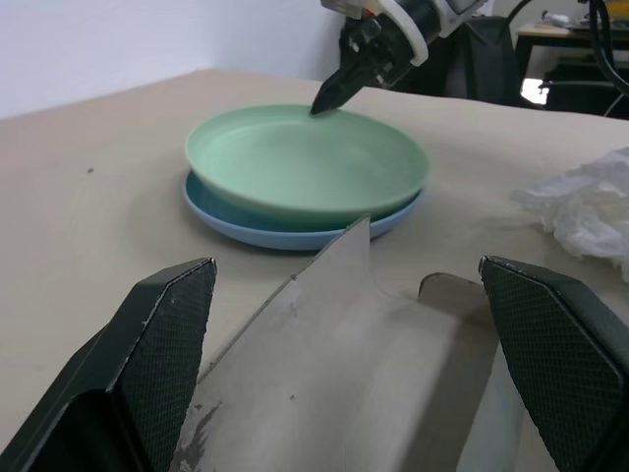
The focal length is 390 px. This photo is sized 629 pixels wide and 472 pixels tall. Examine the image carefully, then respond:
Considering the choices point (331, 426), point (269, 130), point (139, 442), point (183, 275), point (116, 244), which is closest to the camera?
point (139, 442)

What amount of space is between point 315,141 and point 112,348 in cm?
33.4

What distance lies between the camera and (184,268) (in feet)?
0.280

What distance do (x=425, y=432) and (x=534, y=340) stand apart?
10.7 cm

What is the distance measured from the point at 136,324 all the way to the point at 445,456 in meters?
0.142

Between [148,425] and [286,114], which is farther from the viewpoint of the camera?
[286,114]

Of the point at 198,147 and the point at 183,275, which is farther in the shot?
the point at 198,147

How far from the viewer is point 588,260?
256mm

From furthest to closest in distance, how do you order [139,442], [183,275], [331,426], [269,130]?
1. [269,130]
2. [331,426]
3. [183,275]
4. [139,442]

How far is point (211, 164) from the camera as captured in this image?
0.318m

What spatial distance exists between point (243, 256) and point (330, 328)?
0.089 m

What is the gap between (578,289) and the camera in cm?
7.2

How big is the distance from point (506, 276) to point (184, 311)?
0.072 m

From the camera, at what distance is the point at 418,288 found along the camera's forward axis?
24.1 centimetres

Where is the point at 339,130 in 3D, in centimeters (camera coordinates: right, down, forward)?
(2.4, -10.5, 37.5)

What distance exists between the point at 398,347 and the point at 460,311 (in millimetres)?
44

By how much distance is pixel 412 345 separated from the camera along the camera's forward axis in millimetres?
203

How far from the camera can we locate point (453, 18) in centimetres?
29.5

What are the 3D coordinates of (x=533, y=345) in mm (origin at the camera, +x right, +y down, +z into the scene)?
(44, 21, 77)

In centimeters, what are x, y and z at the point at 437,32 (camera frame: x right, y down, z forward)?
(9.6, -16.3, 30.2)

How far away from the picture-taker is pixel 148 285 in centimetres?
7.3

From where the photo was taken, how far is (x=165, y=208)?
32.2 centimetres

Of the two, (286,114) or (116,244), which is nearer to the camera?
(116,244)
